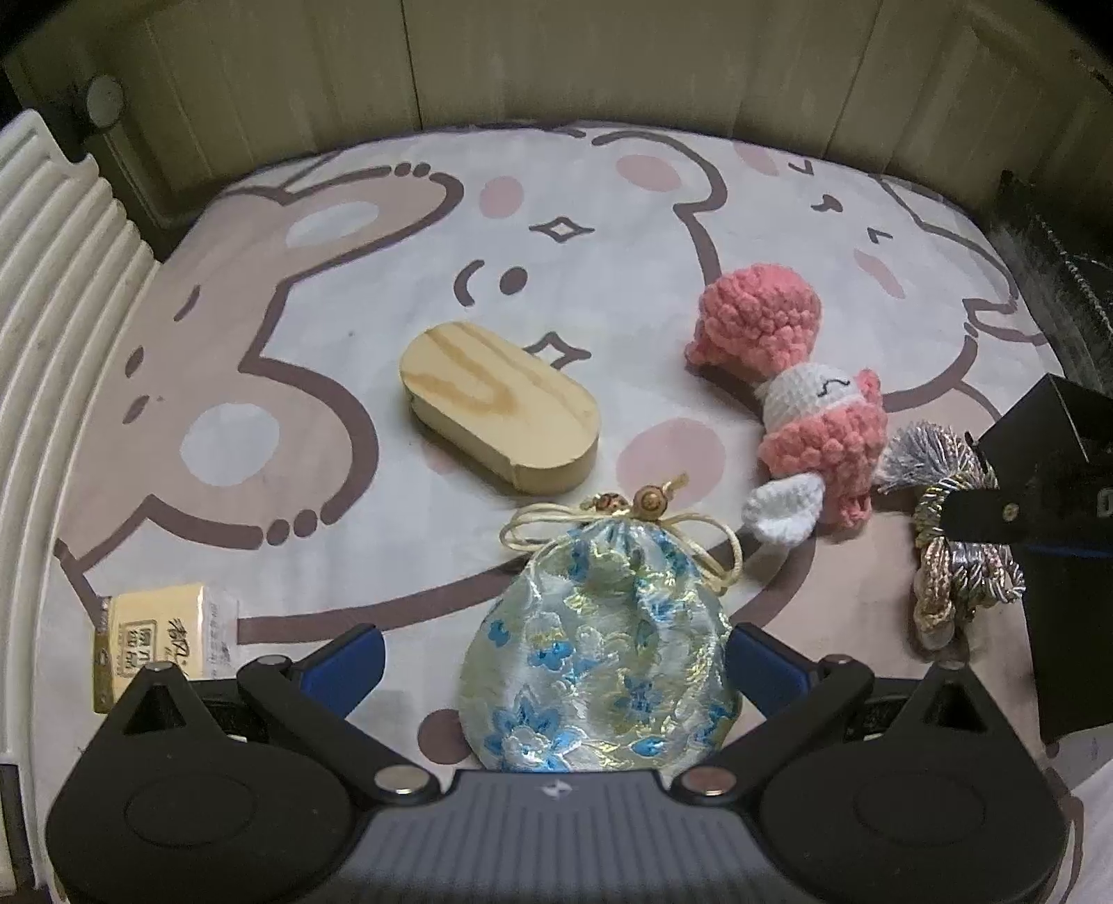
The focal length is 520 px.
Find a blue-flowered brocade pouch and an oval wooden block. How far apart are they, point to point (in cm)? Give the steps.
Blue-flowered brocade pouch: at (597, 654), depth ≈ 15.1 cm
Oval wooden block: at (498, 407), depth ≈ 19.7 cm
Offset in the image plane ≈ 8.9 cm
Depth offset = 19.7 − 15.1 = 4.6 cm
Distance = √(offset in the image plane² + depth offset²) = √(8.9² + 4.6²) = 10.0 cm
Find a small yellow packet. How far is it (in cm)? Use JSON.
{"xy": [157, 633], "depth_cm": 15.5}
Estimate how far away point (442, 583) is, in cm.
19.1
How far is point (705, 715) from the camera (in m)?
0.14
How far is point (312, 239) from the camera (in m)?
0.28
